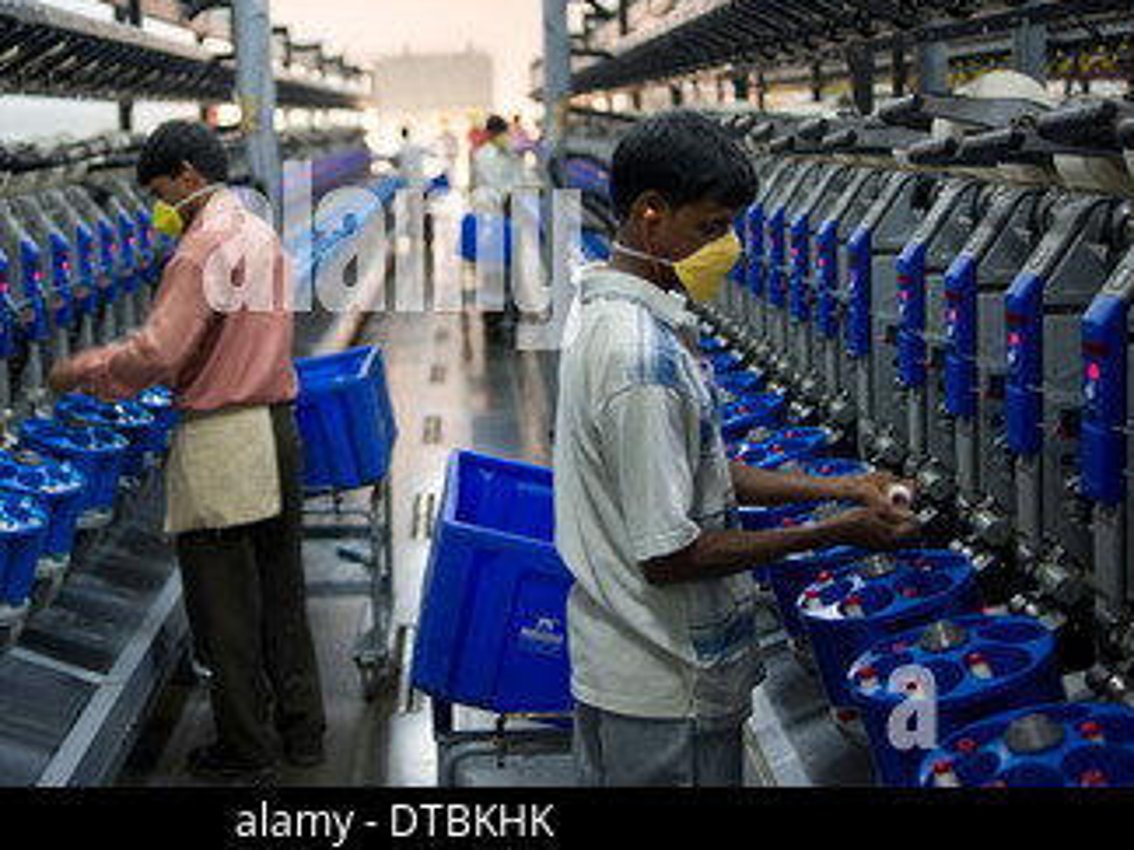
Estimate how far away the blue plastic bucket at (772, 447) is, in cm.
448.4
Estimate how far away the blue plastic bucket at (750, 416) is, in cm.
517.2
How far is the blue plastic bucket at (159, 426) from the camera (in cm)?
639.5
